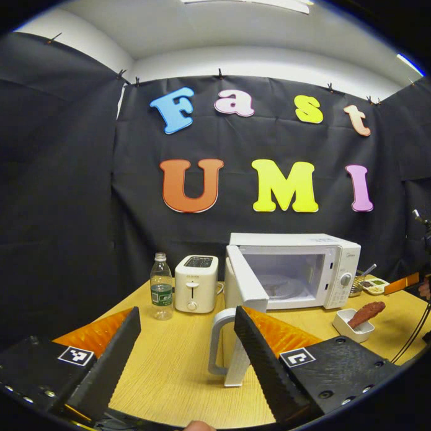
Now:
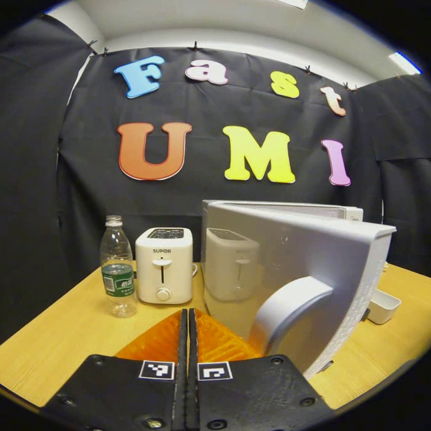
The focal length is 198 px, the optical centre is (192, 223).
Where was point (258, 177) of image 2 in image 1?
[284, 208]
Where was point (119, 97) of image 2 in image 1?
[158, 133]
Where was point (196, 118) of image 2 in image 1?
[227, 153]
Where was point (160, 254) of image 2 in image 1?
[191, 279]
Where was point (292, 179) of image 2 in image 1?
[315, 208]
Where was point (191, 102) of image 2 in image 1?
[222, 136]
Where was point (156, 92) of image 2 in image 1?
[190, 128]
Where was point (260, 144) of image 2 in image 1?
[285, 176]
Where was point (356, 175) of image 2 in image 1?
[380, 199]
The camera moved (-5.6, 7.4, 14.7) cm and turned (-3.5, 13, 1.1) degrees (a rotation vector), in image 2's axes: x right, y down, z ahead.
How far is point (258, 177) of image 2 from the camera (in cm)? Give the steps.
Same point in image 1: (284, 208)
Lens distortion: too large to triangulate
Depth ≈ 80.6 cm
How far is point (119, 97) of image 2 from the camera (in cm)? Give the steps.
Same point in image 1: (158, 133)
Lens distortion: too large to triangulate
Depth ≈ 67.9 cm
